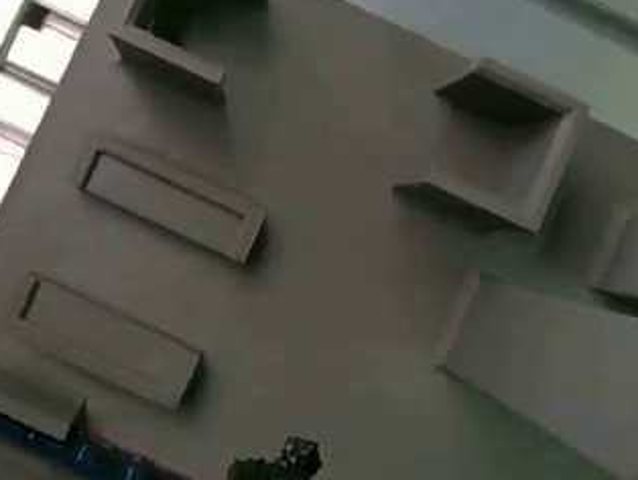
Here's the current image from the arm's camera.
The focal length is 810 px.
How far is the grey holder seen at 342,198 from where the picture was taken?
25.2 cm

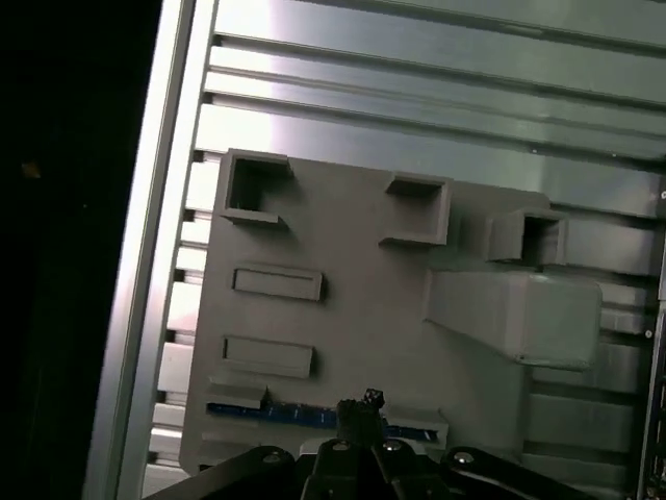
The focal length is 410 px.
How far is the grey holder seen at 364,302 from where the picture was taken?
26.2 cm

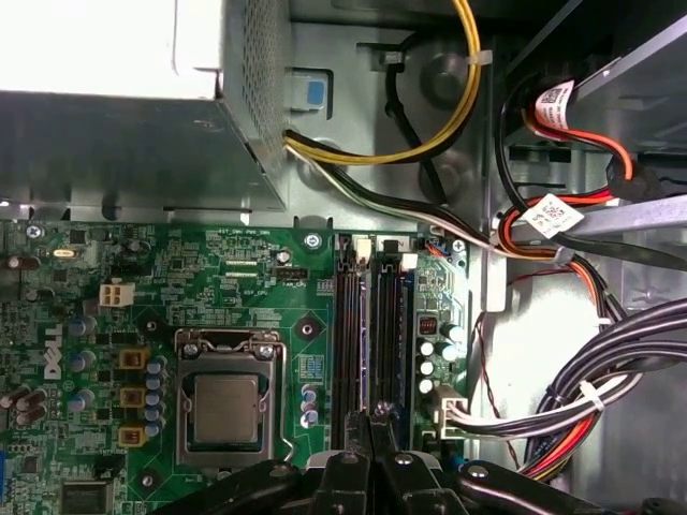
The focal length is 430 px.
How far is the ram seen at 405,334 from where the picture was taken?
19.9 cm

